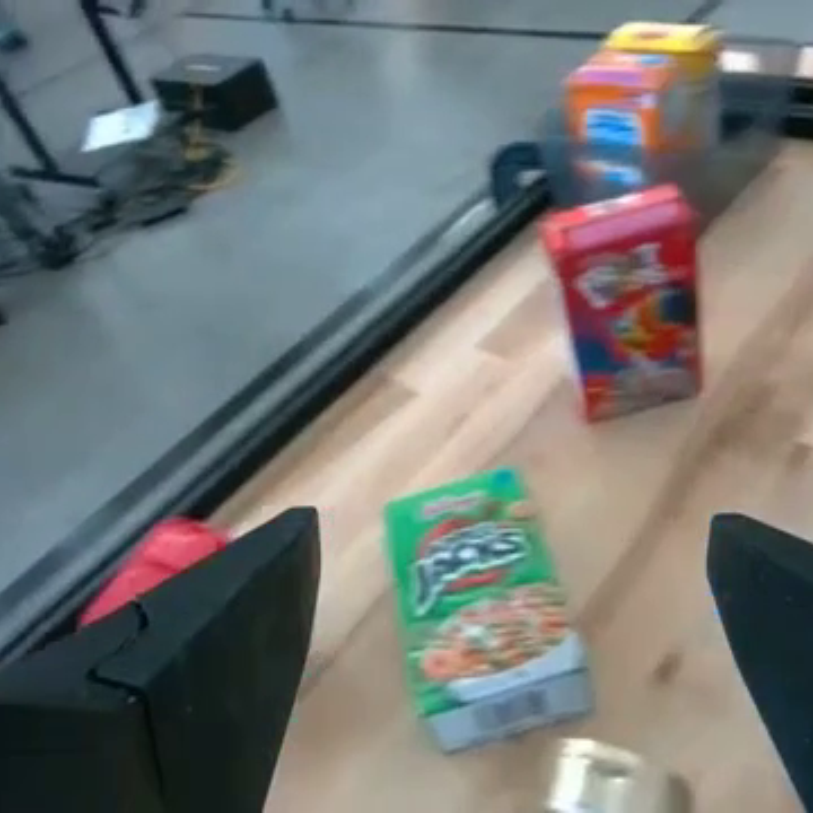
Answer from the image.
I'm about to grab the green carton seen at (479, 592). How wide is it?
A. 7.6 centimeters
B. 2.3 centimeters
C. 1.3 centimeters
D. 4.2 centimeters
A.
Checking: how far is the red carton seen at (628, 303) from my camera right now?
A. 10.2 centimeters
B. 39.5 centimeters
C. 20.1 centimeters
B.
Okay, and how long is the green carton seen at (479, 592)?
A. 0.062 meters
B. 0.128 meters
B.
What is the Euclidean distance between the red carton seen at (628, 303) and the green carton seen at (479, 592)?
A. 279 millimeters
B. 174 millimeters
B.
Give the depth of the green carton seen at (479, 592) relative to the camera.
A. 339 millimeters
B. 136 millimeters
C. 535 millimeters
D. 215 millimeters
A.
